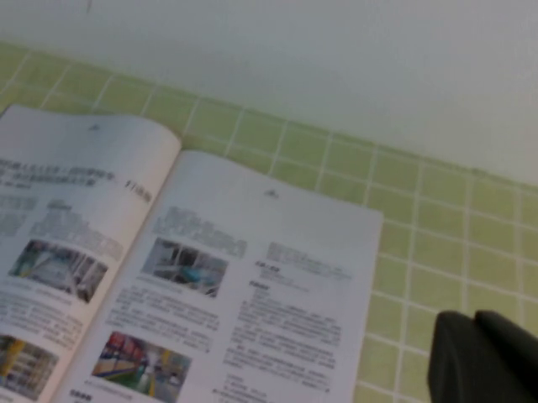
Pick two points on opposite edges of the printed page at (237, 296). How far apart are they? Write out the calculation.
Real size ≈ 20.3 cm
Opposite edges: (120, 275), (365, 319)
Size in the image = √((365 − 120)² + (319 − 275)²) = 249 px
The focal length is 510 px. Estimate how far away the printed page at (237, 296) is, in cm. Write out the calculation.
Depth = focal length × real size ÷ size in the image = 510 × 20.3 ÷ 249 = 41.6 cm
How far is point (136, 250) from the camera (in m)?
0.43
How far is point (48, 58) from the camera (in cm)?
54.8
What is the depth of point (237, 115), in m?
0.53
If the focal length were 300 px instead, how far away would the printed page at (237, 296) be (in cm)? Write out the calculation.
Depth = focal length × real size ÷ size in the image = 300 × 20.3 ÷ 249 = 24.5 cm
